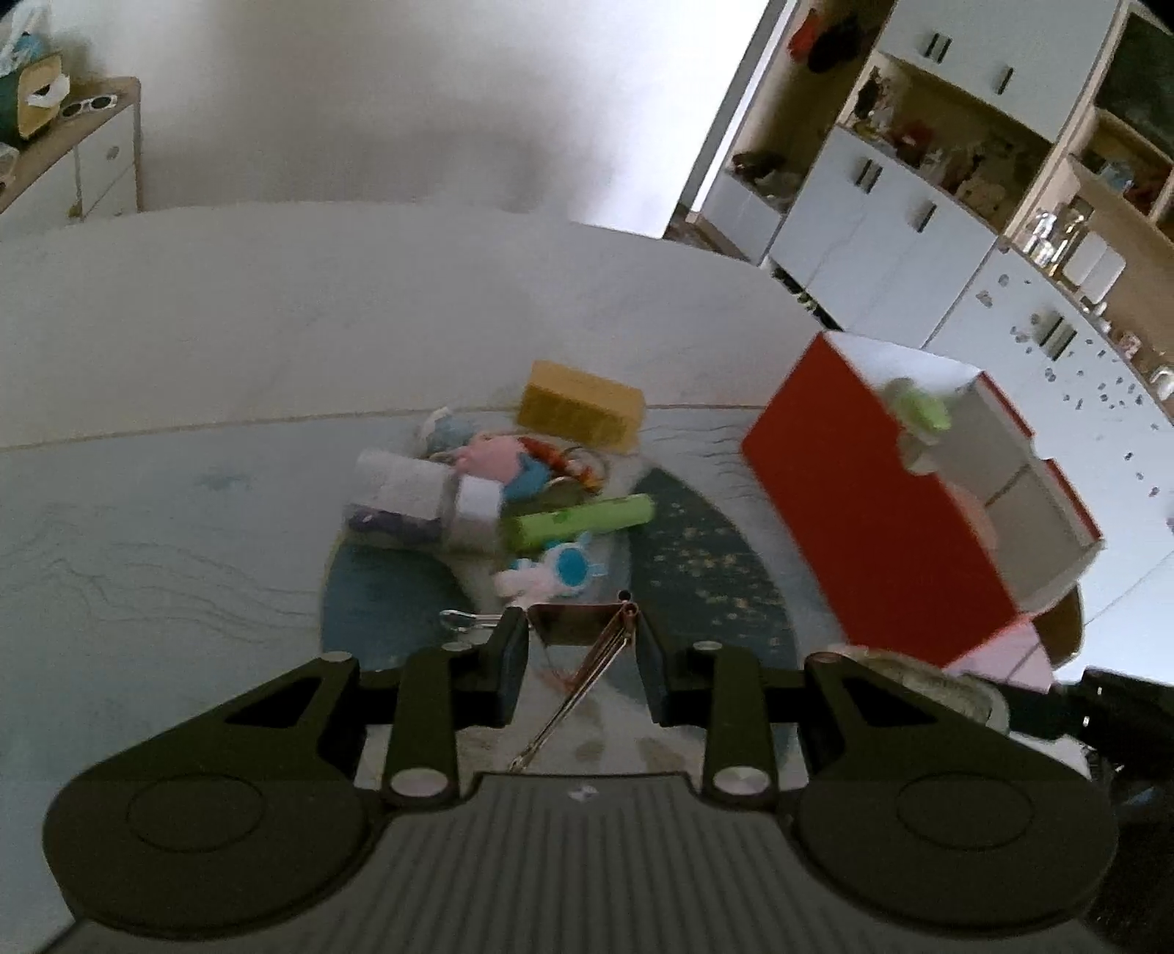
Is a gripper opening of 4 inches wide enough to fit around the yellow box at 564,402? Yep
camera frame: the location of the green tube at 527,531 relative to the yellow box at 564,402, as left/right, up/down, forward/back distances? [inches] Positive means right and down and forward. -0.7, +2.9, -2.3
